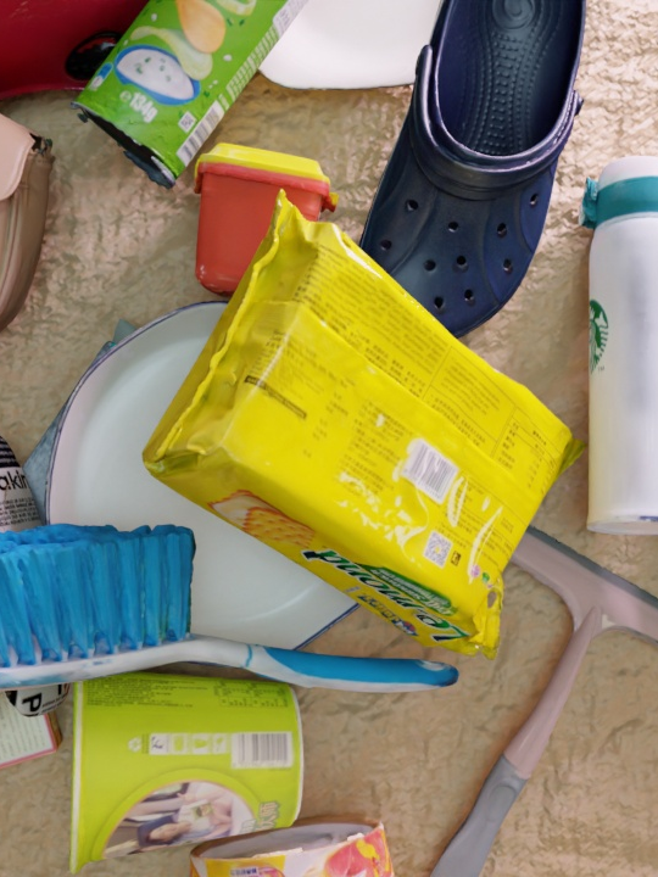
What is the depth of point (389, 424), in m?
0.567
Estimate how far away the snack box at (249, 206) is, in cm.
64.4
